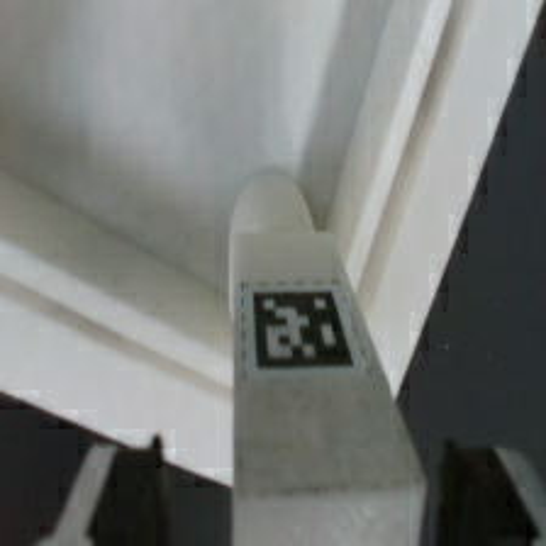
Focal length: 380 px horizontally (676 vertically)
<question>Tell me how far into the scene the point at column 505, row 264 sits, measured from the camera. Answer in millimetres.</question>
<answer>170</answer>
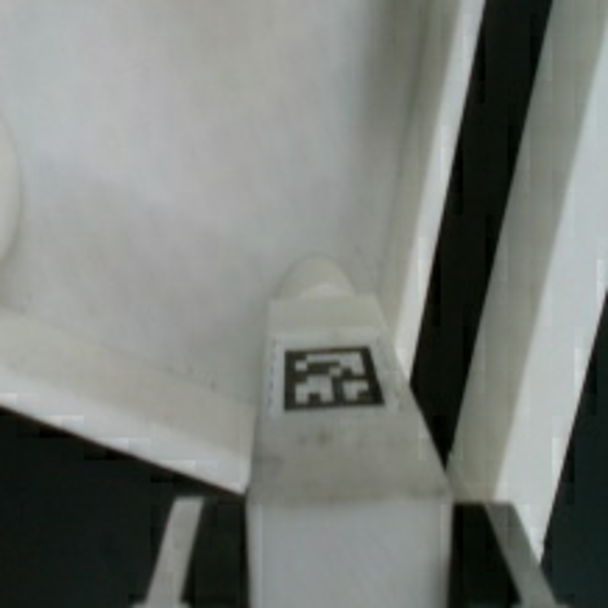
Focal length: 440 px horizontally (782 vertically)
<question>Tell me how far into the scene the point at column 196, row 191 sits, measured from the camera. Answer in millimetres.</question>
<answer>147</answer>
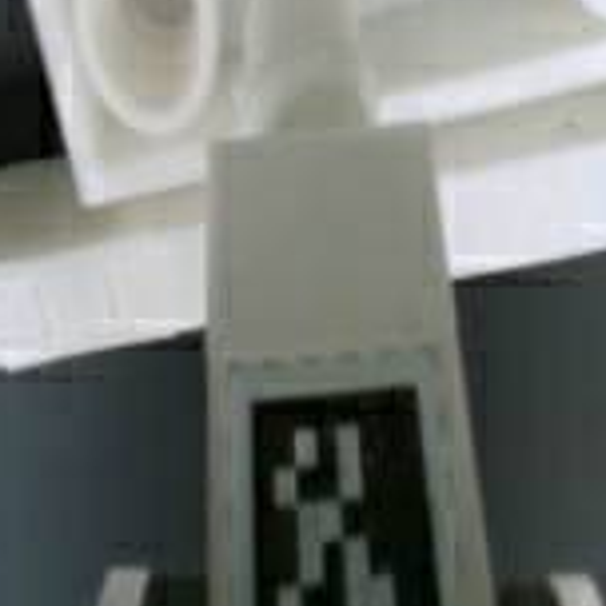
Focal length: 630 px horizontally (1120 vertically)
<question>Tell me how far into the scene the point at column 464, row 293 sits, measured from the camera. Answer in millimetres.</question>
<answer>217</answer>
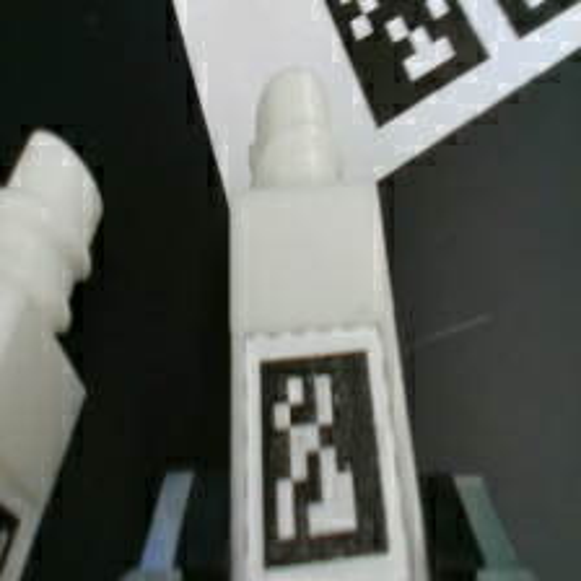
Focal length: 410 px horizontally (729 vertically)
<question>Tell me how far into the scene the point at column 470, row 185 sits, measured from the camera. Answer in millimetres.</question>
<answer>132</answer>
